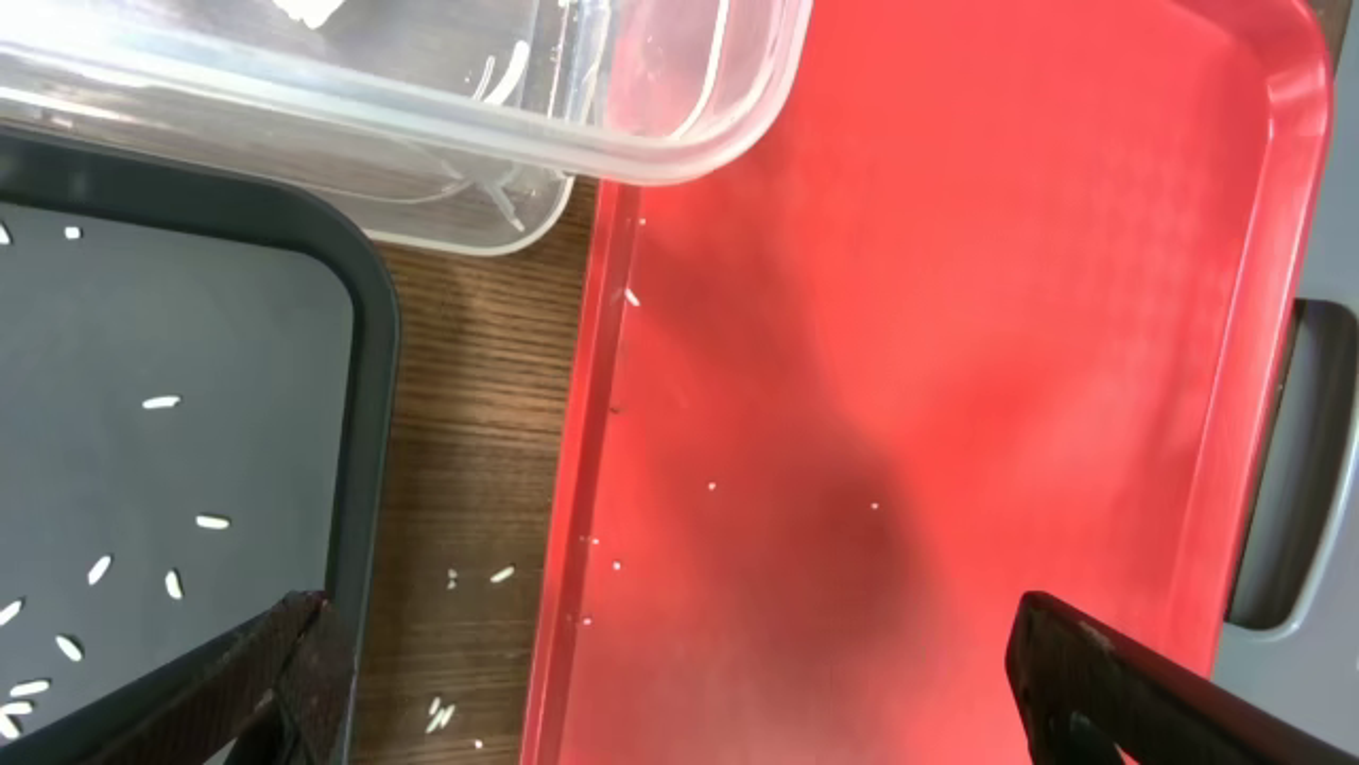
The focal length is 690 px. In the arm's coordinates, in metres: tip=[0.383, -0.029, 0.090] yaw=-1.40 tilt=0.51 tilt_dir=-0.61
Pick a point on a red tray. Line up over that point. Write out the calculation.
Red tray: at (931, 330)
Spot straight below the gripper: (539, 470)
Error right in the picture: about 0.130 m
Error up in the picture: about 0.038 m
Picture right, in the arm's axes = (cos(yaw), sin(yaw)) = (cos(-1.40), sin(-1.40)) = (0.170, -0.985)
Picture up, in the arm's axes = (-sin(yaw), cos(yaw)) = (0.985, 0.170)
Move = error right * picture right + error up * picture up = 0.130 * (0.170, -0.985) + 0.038 * (0.985, 0.170) = (0.060, -0.122) m
Target = tip + move = (0.383, -0.029) + (0.060, -0.122) = (0.443, -0.151) m
Length of the move = sqrt(0.060^2 + (-0.122)^2) = 0.136 m
Lined up before moving (within 0.02 m)? 0.136 >= 0.02, so no
